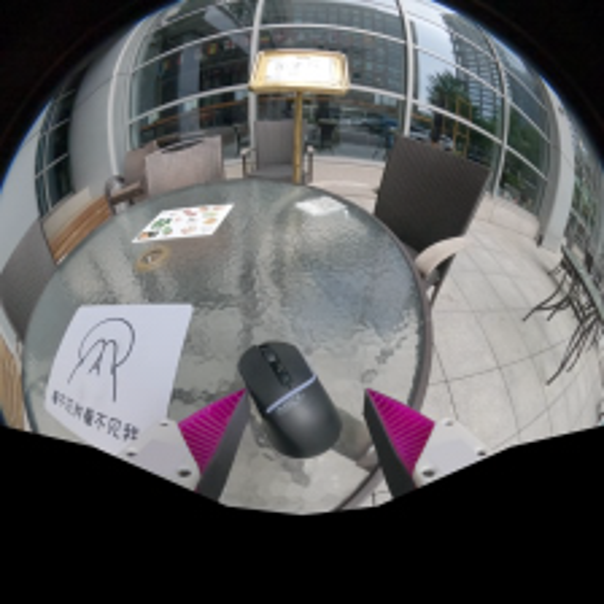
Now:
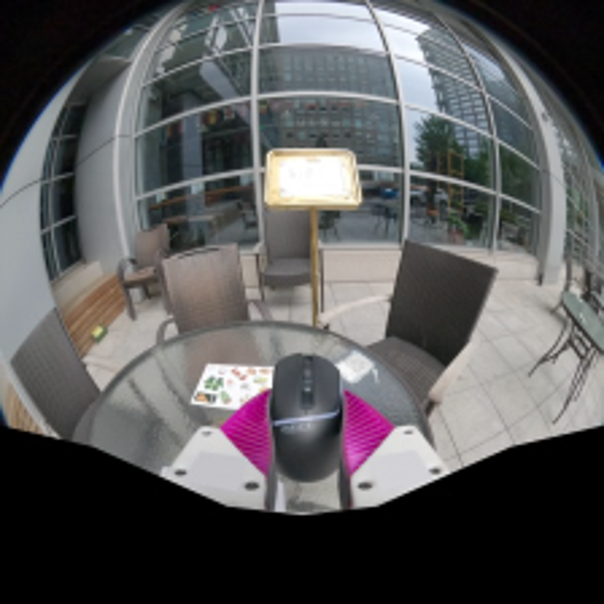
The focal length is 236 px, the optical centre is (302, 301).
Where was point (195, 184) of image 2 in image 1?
[189, 102]
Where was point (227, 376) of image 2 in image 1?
[177, 216]
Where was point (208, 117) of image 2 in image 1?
[208, 48]
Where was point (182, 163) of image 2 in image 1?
[177, 90]
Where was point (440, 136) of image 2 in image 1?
[448, 79]
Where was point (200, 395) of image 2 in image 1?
[144, 234]
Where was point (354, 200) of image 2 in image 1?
[341, 87]
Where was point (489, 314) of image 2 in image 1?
[484, 250]
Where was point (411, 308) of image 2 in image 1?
[399, 200]
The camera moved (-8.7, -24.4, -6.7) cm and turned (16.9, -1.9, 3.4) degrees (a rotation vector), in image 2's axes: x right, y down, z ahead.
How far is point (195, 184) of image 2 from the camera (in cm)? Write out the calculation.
Same point in image 1: (189, 102)
Lens distortion: too large to triangulate
Estimated depth: about 262.3 cm
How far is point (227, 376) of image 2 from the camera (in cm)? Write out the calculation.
Same point in image 1: (177, 216)
Lens distortion: too large to triangulate
Estimated depth: about 60.6 cm
